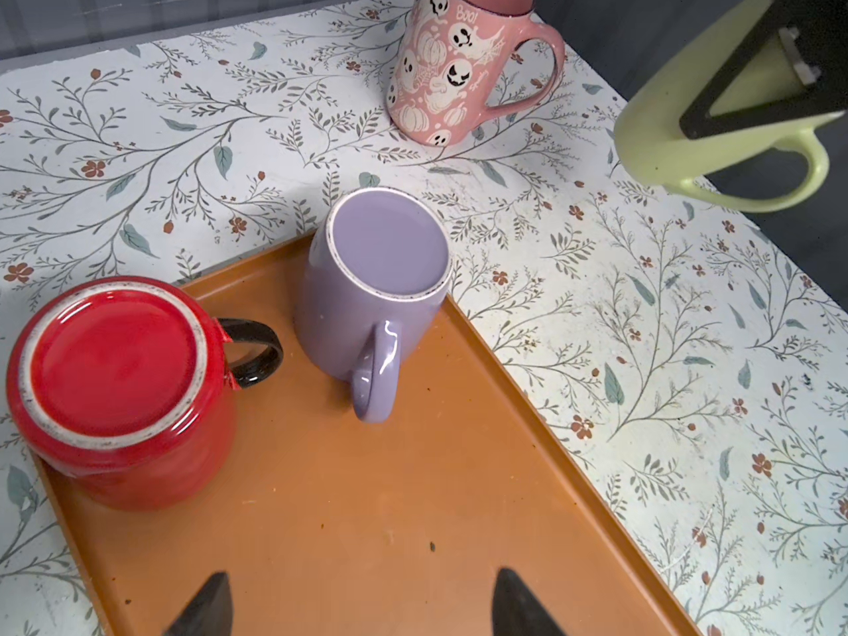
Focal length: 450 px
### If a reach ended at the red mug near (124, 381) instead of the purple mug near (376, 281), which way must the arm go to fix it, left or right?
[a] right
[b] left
a

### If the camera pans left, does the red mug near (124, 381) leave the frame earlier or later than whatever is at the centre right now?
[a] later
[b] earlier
a

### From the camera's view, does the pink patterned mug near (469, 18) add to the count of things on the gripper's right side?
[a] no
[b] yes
b

